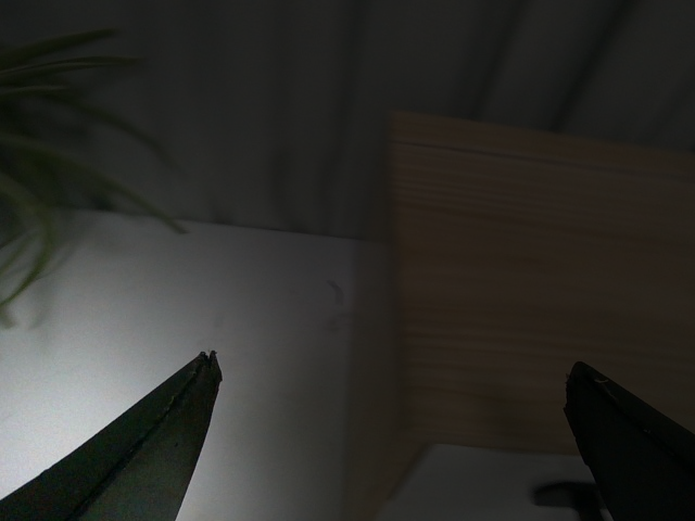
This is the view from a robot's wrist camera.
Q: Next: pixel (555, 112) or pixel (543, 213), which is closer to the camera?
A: Pixel (543, 213).
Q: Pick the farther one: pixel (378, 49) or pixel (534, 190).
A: Pixel (378, 49).
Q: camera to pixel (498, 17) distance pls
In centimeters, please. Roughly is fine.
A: 34 centimeters.
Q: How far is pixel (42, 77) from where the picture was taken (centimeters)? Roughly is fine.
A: 37 centimeters.
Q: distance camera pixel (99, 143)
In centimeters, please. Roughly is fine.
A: 43 centimeters.
